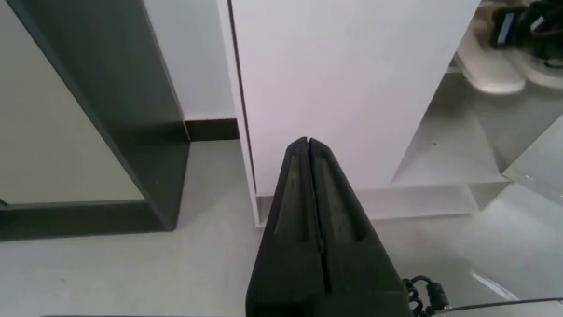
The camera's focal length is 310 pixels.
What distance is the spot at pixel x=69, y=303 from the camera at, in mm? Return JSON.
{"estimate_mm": 540}
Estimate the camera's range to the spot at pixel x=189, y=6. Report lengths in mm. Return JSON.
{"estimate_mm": 520}
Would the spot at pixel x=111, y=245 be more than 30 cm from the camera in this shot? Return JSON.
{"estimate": true}
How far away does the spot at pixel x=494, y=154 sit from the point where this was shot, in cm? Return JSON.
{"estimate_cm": 54.6}
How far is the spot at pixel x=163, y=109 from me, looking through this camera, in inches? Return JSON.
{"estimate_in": 23.3}
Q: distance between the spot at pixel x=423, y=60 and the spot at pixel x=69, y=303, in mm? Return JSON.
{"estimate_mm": 679}
